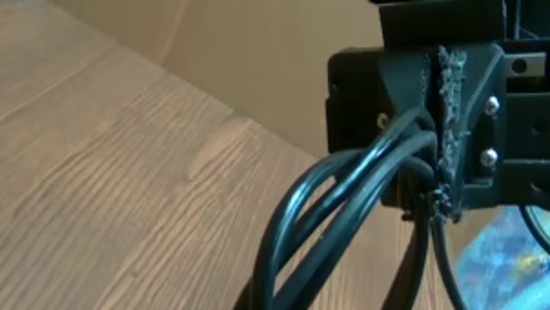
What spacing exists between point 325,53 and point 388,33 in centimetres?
65.5

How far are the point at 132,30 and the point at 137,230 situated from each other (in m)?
0.44

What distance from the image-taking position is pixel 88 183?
2.126 feet

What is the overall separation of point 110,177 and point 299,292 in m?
0.57

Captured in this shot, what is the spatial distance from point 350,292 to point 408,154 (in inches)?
23.28

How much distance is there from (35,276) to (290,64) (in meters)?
0.54

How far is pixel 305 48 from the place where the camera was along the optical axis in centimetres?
91.6

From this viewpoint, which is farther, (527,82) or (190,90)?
(190,90)

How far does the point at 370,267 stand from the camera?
31.32 inches

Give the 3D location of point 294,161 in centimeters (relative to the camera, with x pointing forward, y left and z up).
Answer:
(93.3, -2.9, -1.2)

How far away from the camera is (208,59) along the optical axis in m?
0.95

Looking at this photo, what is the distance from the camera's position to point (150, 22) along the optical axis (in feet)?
3.11

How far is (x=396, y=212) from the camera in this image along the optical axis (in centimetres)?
97.1

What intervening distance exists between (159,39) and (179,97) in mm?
109

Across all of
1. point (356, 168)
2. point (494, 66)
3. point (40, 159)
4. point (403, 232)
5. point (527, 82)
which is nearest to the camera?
point (356, 168)

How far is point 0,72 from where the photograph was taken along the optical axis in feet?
2.42

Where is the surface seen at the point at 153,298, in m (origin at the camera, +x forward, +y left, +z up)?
(0.558, 0.117, -0.138)

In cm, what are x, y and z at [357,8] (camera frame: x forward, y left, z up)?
(87.7, -11.7, 20.7)

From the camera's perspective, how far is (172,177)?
0.73 metres

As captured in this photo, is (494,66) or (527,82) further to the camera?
(527,82)

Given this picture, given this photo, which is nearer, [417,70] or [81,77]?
[417,70]

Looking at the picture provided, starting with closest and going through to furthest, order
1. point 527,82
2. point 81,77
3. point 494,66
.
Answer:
1. point 494,66
2. point 527,82
3. point 81,77

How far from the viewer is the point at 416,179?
0.19m
